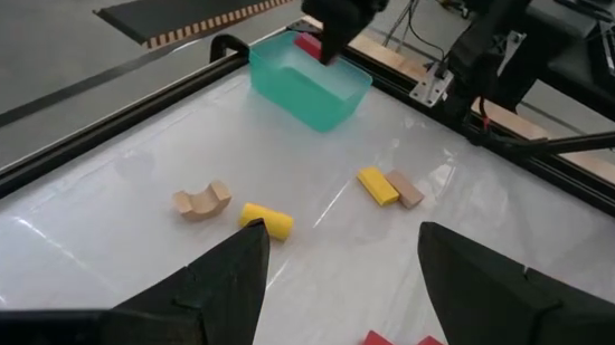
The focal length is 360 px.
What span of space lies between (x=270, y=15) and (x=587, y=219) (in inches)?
96.15

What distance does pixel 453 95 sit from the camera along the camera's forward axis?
25.33 inches

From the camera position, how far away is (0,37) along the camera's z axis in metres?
1.84

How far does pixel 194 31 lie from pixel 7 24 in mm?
948

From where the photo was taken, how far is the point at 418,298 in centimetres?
42.0

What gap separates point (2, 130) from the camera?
1480mm

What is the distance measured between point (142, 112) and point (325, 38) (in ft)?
0.90

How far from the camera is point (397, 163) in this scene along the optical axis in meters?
0.57

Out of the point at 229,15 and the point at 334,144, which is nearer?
the point at 334,144

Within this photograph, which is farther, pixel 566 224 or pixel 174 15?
pixel 174 15

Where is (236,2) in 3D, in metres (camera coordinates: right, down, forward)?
(-0.505, -1.210, 2.575)

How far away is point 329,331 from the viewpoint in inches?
14.67

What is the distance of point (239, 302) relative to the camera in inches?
3.06

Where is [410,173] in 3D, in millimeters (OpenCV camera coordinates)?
(161, 2, 563)

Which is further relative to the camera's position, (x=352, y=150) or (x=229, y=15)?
(x=229, y=15)

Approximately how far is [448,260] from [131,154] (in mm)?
466

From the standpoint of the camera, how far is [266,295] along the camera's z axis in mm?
384

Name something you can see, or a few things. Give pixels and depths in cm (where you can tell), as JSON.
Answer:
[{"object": "yellow block", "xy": [277, 223], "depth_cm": 41.7}, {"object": "tan arched block", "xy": [202, 201], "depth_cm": 43.0}, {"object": "green tray", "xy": [310, 84]}]
